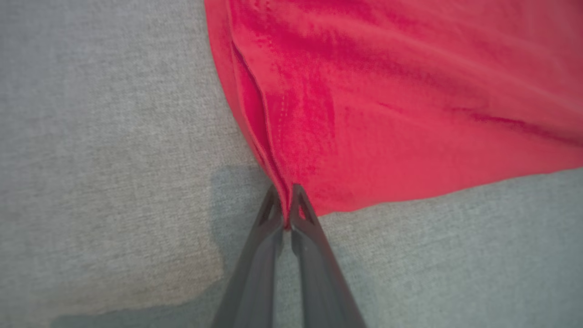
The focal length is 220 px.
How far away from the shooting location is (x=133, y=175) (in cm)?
9.1

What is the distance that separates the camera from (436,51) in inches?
4.33

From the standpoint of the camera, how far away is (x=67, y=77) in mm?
92

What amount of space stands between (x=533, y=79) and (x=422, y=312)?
0.15m

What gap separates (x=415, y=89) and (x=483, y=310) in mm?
125

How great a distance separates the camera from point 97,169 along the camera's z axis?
0.09m

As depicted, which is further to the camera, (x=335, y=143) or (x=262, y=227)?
(x=335, y=143)

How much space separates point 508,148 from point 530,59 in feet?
0.20

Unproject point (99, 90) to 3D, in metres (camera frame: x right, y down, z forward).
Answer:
(-0.081, -0.030, 0.094)

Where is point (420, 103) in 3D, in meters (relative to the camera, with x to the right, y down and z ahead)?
(0.066, -0.029, 0.113)

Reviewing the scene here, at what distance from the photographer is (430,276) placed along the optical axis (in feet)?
0.36

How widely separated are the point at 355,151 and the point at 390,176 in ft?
0.07

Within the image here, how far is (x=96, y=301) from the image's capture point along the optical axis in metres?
0.08

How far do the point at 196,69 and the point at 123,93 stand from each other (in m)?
0.03

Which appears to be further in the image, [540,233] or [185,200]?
[540,233]

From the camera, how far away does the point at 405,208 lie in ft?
0.36

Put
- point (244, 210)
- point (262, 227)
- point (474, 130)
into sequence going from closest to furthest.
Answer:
point (262, 227)
point (244, 210)
point (474, 130)

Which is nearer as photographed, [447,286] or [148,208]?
[148,208]

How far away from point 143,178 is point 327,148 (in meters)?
0.08

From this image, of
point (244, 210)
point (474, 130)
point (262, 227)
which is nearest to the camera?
point (262, 227)

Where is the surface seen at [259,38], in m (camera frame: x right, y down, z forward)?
(-0.014, -0.055, 0.101)

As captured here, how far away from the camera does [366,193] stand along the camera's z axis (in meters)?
0.10

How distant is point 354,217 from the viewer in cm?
10.3
